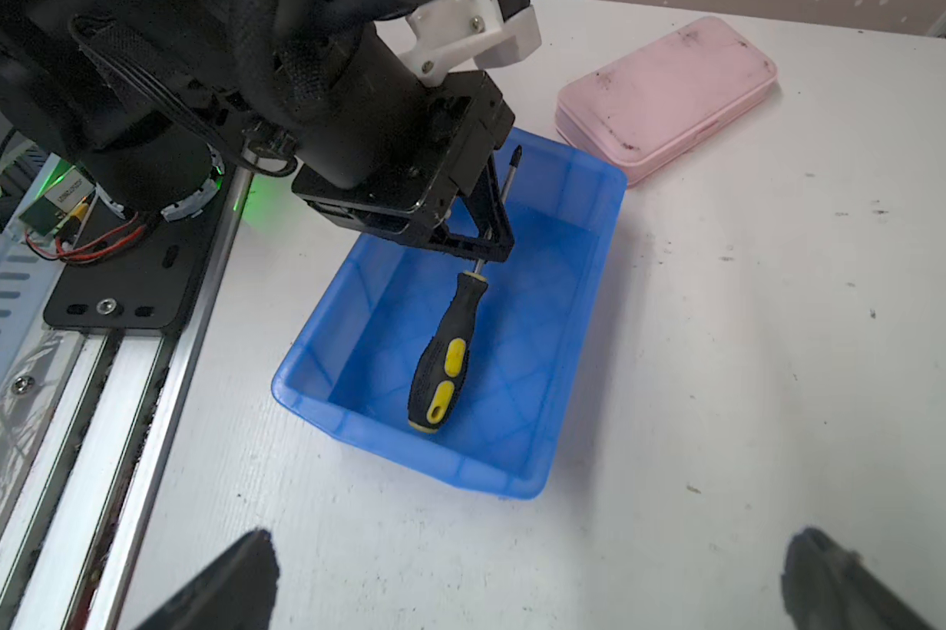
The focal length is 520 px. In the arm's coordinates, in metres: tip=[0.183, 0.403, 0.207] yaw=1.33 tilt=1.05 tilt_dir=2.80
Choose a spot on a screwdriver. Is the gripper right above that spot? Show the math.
Screwdriver: at (441, 367)
Where the gripper would land: (467, 596)
Offset right in the picture ~ -0.023 m
Offset up in the picture ~ 0.099 m
Picture right, in the arm's axes = (cos(yaw), sin(yaw)) = (cos(1.33), sin(1.33)) = (0.238, 0.971)
Picture up, in the arm's axes = (-sin(yaw), cos(yaw)) = (-0.971, 0.238)
Move = offset right * picture right + offset up * picture up = -0.023 * (0.238, 0.971) + 0.099 * (-0.971, 0.238) = (-0.102, 0.001) m
Goal = tip + move = (0.183, 0.403) + (-0.102, 0.001) = (0.081, 0.404) m
Length of the move = sqrt((-0.102)**2 + 0.001**2) = 0.102 m
Lined up (within 0.02 m)? 0.102 >= 0.02, so no
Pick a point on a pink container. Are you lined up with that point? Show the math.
Pink container: at (641, 108)
Where the gripper would land: (467, 596)
Offset right in the picture ~ 0.111 m
Offset up in the picture ~ 0.306 m
Picture right, in the arm's axes = (cos(yaw), sin(yaw)) = (cos(1.33), sin(1.33)) = (0.238, 0.971)
Picture up, in the arm's axes = (-sin(yaw), cos(yaw)) = (-0.971, 0.238)
Move = offset right * picture right + offset up * picture up = 0.111 * (0.238, 0.971) + 0.306 * (-0.971, 0.238) = (-0.271, 0.181) m
Goal = tip + move = (0.183, 0.403) + (-0.271, 0.181) = (-0.088, 0.584) m
Length of the move = sqrt((-0.271)**2 + 0.181**2) = 0.326 m
Lined up (within 0.02 m)? 0.326 >= 0.02, so no
